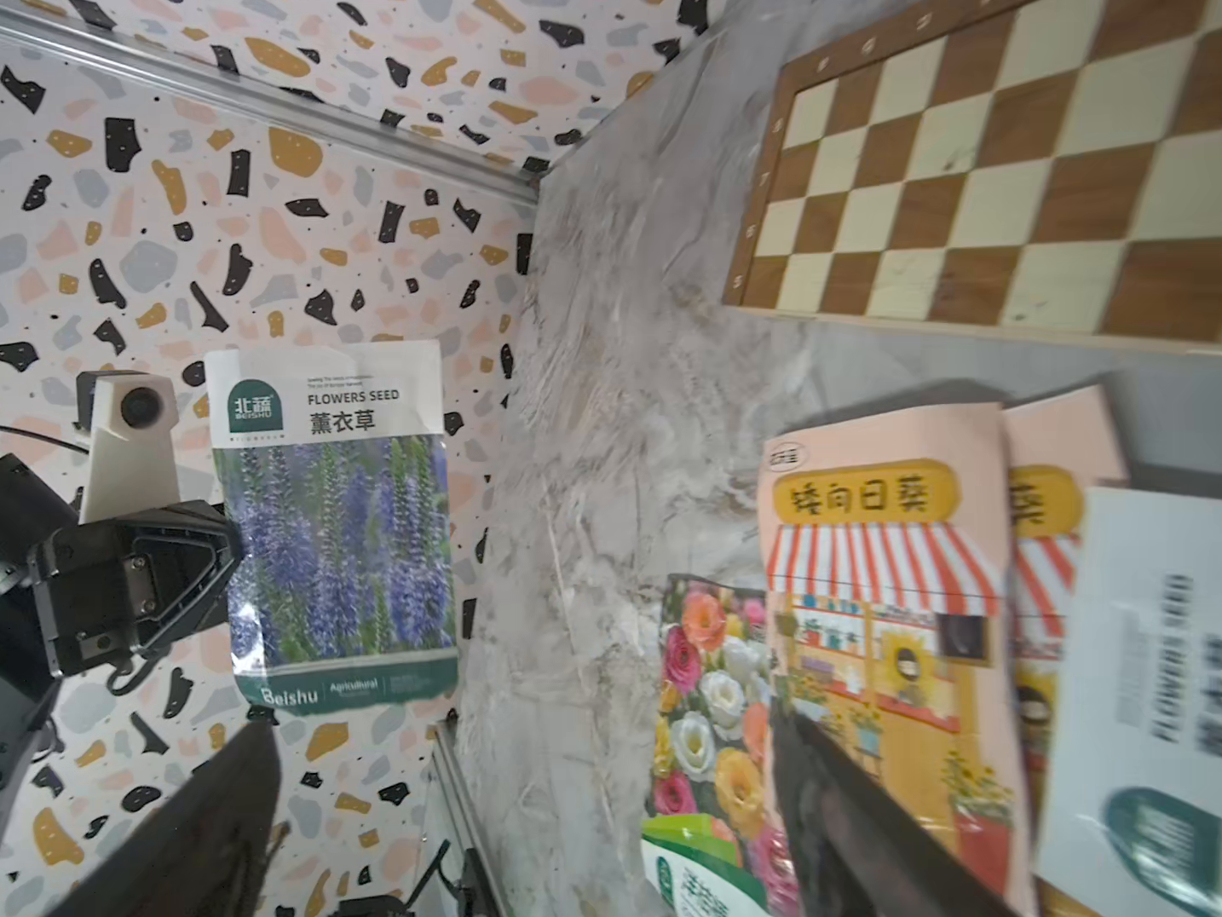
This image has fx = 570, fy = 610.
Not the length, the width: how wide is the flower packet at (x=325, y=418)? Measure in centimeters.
9.5 cm
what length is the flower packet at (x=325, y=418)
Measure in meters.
0.158 m
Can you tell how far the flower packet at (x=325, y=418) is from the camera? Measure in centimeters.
26.3 cm
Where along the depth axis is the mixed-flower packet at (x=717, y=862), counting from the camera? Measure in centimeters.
30.0 cm
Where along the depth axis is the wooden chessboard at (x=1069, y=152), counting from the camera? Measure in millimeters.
175 mm
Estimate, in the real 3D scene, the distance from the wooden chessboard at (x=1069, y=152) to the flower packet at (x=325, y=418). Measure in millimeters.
283 mm
